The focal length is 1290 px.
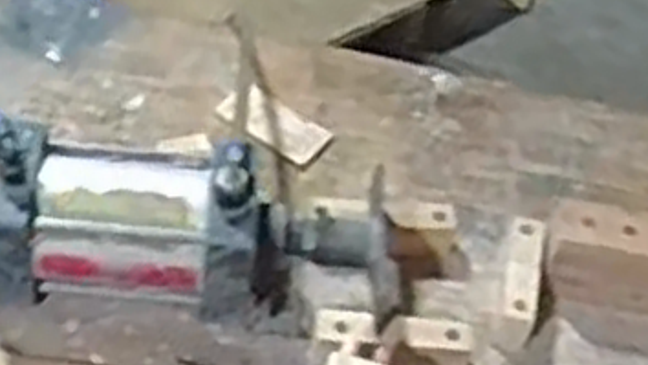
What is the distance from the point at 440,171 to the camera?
41.15 inches

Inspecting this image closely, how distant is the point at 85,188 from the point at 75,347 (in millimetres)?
115

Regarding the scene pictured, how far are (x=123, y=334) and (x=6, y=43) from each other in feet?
1.092

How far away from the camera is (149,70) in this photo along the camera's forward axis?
1.108 m

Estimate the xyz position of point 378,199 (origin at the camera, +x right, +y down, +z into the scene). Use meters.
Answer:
(0.039, 0.012, 0.953)

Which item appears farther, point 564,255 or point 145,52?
point 145,52

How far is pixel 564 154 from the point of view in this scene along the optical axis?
42.35 inches

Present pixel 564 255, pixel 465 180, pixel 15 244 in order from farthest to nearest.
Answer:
pixel 465 180, pixel 564 255, pixel 15 244

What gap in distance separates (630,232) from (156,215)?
33.3cm

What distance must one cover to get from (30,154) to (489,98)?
420 mm

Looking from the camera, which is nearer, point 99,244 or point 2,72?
point 99,244

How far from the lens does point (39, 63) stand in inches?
42.80

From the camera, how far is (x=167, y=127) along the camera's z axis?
3.509 ft

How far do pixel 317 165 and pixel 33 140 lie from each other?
264 millimetres

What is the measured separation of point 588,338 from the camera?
949 mm

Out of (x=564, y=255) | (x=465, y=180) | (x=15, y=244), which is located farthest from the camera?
(x=465, y=180)

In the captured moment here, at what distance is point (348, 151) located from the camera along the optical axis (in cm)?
106.8

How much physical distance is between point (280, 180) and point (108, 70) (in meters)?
0.197

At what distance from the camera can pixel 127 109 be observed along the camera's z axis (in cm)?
105.6

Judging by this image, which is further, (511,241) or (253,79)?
(253,79)

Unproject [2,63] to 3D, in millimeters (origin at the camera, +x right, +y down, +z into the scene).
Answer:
(-274, -102, 1086)

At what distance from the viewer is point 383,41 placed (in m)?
2.150

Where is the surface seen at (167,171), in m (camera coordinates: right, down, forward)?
(-0.108, -0.008, 0.884)
